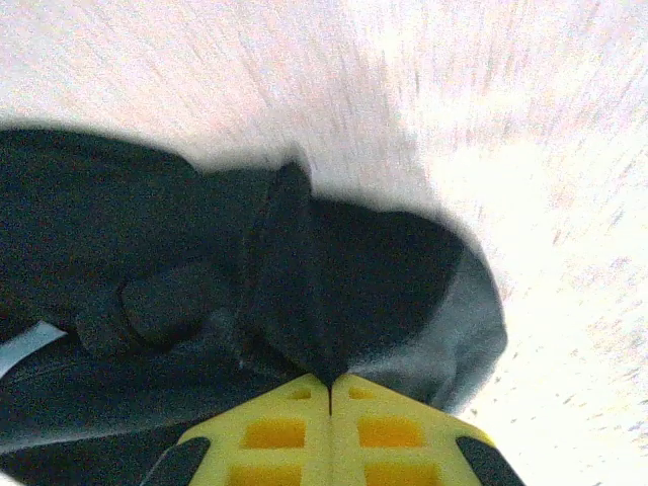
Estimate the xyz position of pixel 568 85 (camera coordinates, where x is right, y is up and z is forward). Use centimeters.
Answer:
(13.2, 8.8, 21.4)

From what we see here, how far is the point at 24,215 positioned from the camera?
0.271m

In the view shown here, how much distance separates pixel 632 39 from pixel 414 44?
112 mm

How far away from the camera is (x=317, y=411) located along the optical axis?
7.3 centimetres

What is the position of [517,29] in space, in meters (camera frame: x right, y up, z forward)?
(0.108, 0.121, 0.219)

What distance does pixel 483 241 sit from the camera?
0.224 m

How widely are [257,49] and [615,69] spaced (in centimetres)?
20.5

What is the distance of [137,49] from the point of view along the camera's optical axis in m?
0.272

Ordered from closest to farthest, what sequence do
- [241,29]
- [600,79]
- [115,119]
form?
[600,79] → [241,29] → [115,119]

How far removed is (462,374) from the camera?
0.215 m

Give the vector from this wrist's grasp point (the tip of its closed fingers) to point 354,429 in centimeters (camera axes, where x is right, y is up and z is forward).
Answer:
(0.4, 0.3, -2.5)

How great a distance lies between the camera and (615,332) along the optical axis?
209mm

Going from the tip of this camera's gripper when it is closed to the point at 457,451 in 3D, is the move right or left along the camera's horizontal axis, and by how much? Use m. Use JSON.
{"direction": "right", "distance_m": 0.018}

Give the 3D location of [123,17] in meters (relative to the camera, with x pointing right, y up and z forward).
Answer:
(-0.142, 0.161, 0.274)

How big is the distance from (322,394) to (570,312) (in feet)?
0.624

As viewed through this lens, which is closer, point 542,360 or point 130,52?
point 542,360

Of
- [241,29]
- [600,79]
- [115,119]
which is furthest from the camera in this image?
[115,119]

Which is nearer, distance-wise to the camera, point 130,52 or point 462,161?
point 462,161

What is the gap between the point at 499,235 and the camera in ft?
0.728

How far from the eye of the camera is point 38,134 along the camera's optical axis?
0.289m

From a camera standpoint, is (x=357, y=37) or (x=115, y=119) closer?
(x=357, y=37)

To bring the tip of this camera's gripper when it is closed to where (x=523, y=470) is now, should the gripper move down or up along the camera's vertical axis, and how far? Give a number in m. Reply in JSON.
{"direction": "down", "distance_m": 0.090}

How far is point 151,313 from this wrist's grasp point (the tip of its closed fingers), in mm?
171

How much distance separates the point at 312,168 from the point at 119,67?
0.159 meters

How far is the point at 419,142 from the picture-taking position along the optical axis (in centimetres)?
23.1

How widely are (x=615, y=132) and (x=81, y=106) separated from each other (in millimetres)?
340

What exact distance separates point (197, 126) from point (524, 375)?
25.1cm
